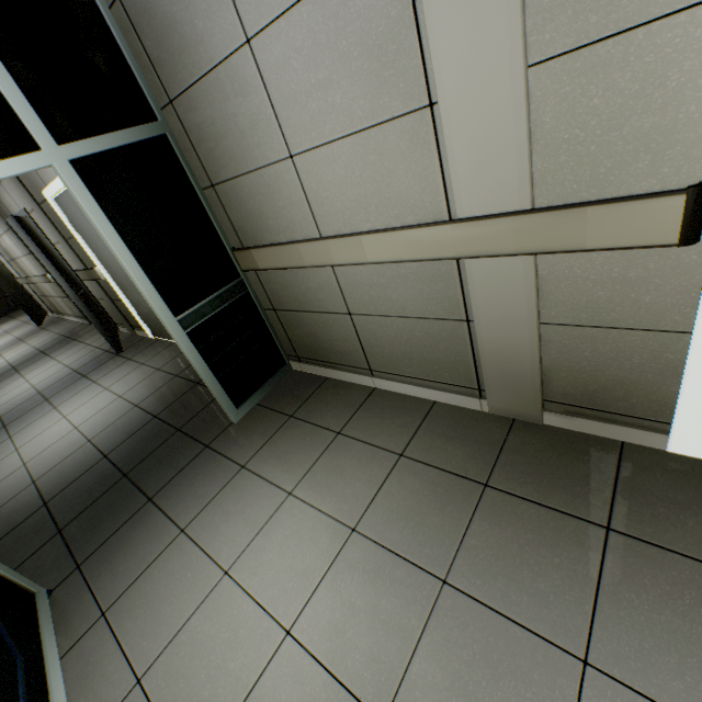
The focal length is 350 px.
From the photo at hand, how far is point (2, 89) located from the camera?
169cm

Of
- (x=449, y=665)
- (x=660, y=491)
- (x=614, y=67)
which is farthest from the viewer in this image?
(x=660, y=491)

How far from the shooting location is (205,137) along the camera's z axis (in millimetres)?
2135

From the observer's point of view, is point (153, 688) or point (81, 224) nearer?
point (153, 688)

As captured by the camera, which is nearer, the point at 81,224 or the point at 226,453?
the point at 226,453

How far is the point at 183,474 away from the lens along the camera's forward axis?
8.45 feet

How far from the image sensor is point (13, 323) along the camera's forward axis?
11.2 meters

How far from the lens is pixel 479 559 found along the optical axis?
1.50m

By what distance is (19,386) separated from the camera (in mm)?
5574

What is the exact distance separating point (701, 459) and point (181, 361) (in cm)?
455

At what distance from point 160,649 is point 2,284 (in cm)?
1060

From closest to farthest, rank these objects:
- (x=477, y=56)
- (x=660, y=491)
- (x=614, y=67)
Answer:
(x=614, y=67), (x=477, y=56), (x=660, y=491)

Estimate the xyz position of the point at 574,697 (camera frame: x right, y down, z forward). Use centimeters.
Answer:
(70, 109, 111)

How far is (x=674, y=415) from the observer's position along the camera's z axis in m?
1.50

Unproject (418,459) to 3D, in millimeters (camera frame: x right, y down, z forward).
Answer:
(388, 622, 2020)

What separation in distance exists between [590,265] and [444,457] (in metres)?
1.18

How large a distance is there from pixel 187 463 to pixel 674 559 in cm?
280

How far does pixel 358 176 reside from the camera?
66.7 inches

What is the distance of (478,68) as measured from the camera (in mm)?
1168

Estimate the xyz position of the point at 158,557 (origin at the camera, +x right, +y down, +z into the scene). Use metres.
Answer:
(-1.12, 1.20, 2.04)

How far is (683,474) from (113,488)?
3.52 metres

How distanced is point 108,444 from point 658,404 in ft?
13.3
